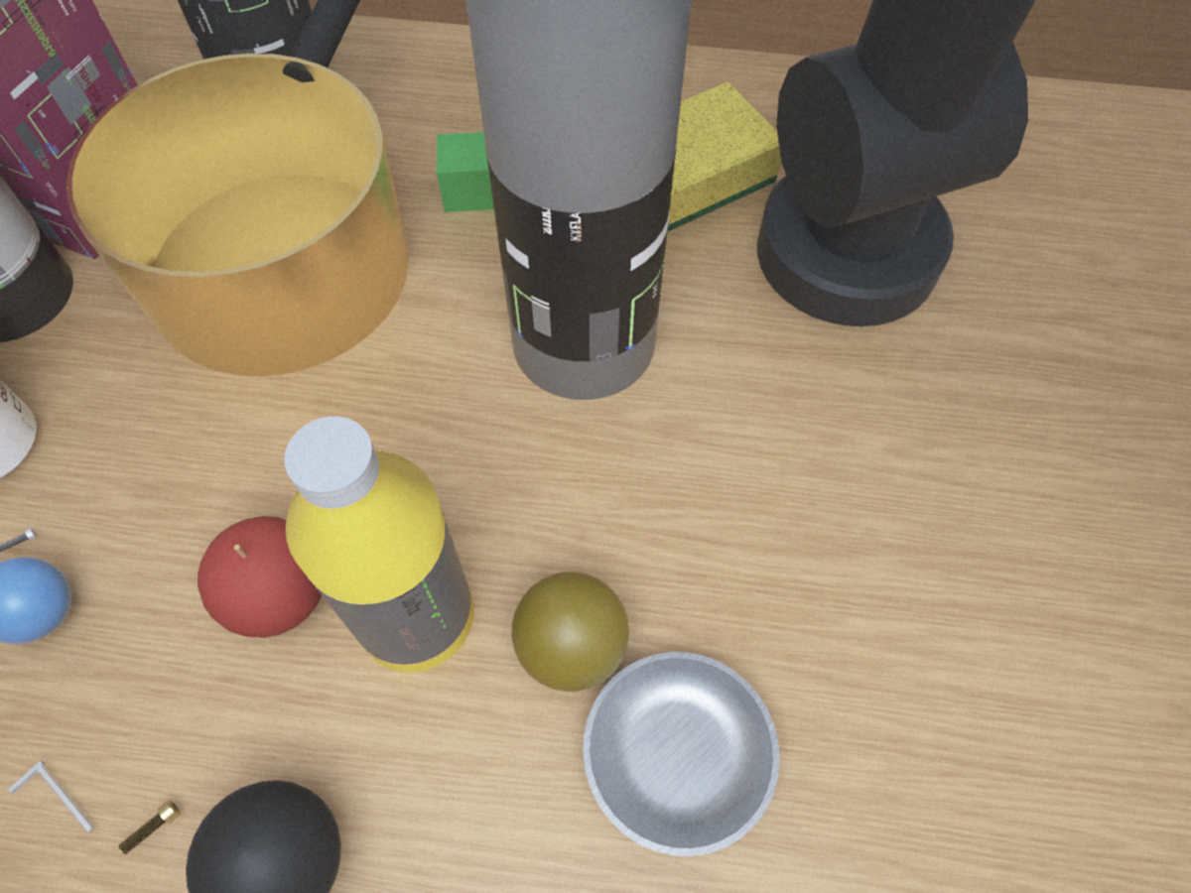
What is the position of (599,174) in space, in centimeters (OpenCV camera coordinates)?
(0.2, -11.4, 37.3)

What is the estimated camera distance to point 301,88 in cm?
54.6

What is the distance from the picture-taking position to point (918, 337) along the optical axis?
0.550 m

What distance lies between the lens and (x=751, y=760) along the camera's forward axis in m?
0.421

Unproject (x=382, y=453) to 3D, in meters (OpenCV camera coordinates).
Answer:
(-0.083, 0.003, 0.350)

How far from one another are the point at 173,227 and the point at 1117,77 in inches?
66.55

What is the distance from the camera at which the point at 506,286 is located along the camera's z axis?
47.7 centimetres

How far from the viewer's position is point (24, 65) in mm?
484

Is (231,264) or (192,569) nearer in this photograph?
(192,569)

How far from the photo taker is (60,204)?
53.7 cm

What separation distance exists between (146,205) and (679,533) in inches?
15.23

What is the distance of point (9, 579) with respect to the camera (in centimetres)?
42.8

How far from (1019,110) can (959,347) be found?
0.144 meters

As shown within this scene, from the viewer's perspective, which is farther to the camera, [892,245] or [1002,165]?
[892,245]

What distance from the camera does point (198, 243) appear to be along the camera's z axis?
1.902ft

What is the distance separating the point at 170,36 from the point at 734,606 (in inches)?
23.82
